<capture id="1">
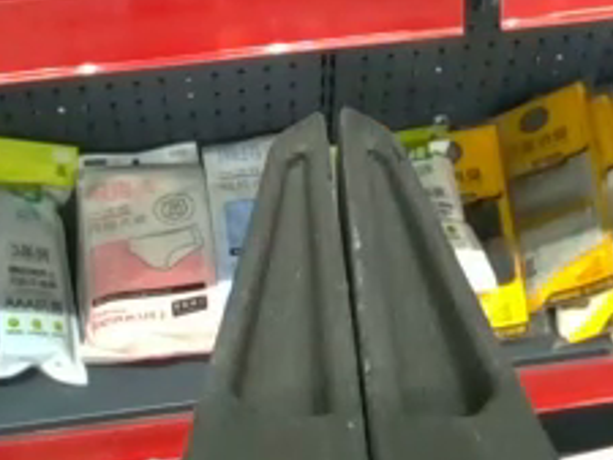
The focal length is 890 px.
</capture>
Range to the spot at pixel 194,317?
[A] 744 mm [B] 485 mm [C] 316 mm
[A]
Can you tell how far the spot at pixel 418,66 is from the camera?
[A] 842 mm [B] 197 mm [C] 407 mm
[A]
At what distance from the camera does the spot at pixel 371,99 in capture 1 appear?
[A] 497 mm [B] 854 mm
[B]
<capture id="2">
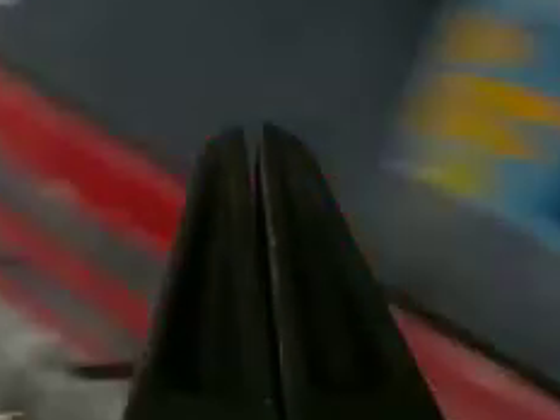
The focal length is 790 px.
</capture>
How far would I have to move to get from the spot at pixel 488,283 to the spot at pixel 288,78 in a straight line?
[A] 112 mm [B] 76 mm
[A]
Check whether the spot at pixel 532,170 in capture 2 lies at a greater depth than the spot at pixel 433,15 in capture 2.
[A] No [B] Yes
[A]
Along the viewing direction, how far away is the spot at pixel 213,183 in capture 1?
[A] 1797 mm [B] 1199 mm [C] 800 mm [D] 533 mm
[C]
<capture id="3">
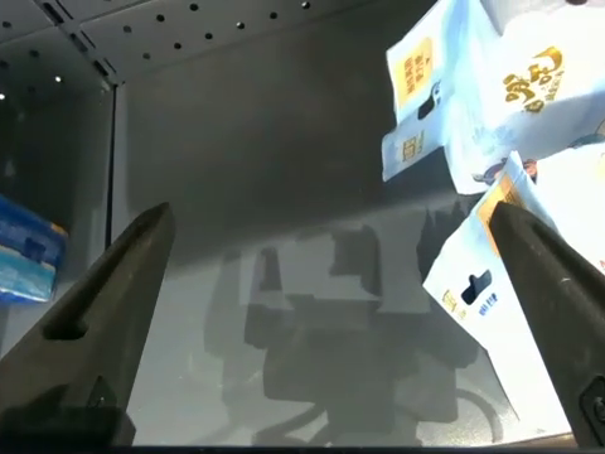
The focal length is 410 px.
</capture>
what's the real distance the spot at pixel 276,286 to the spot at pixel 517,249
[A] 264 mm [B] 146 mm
[B]
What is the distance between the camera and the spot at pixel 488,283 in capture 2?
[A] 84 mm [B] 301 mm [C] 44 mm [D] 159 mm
[B]
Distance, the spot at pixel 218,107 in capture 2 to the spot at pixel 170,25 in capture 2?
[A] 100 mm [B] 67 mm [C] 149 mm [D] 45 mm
[D]
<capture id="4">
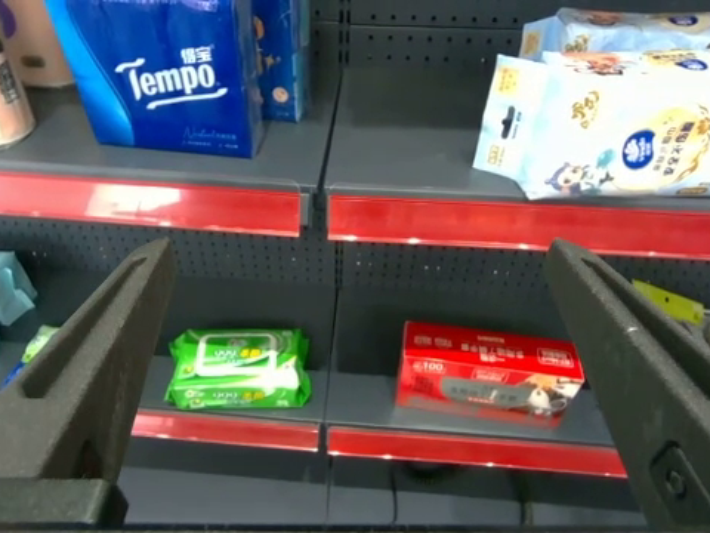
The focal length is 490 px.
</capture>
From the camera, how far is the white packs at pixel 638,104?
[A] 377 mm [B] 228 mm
[A]
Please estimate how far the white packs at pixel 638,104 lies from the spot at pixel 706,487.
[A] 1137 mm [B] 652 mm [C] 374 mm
[C]
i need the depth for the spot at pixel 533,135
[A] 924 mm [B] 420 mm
[B]
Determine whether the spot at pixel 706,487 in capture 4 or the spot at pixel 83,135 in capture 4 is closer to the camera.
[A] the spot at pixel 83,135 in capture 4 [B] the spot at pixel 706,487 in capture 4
[B]
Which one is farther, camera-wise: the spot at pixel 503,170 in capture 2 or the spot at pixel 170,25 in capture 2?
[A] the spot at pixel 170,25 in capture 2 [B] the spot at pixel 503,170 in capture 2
[A]
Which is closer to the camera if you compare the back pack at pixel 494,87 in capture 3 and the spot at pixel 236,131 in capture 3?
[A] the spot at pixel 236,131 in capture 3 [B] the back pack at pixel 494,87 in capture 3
[B]
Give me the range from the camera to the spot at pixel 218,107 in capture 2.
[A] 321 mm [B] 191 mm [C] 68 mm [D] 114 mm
[A]
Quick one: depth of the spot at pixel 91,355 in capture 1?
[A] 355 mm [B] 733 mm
[B]
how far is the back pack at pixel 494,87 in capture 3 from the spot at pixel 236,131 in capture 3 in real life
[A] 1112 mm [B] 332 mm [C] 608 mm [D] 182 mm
[D]
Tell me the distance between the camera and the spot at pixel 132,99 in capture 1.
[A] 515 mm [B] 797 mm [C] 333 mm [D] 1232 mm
[B]
